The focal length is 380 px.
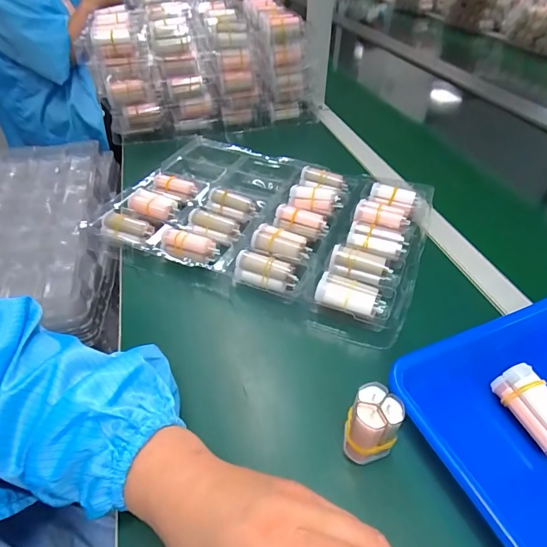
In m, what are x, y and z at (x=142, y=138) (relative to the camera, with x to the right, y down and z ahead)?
(-0.258, -0.267, 0.749)

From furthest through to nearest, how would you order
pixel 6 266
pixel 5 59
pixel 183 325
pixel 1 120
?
pixel 1 120, pixel 5 59, pixel 6 266, pixel 183 325

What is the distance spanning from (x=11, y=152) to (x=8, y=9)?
2.065 ft

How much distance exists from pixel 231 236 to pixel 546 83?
55.93 inches

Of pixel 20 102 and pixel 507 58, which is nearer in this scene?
pixel 20 102

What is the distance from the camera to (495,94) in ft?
4.452

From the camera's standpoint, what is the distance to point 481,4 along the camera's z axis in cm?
157.7

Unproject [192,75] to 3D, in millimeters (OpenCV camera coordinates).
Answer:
(-148, -362, 695)

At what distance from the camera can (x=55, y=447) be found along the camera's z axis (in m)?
0.255

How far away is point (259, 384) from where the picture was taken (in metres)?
0.355

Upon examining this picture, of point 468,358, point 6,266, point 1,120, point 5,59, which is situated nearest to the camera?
point 468,358

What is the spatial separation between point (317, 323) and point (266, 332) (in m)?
0.055

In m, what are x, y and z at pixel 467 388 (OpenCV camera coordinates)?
(0.172, 0.102, 0.337)

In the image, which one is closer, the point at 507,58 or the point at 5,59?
the point at 5,59

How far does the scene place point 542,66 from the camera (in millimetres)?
1408

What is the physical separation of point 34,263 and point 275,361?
1.275 ft

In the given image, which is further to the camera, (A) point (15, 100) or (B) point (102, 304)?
(A) point (15, 100)

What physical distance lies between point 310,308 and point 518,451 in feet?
0.719

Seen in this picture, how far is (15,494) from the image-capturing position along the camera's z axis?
27.8cm

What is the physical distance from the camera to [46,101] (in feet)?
4.066

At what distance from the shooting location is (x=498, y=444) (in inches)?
12.24

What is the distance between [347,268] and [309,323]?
84mm

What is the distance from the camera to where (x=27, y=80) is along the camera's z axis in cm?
120.5
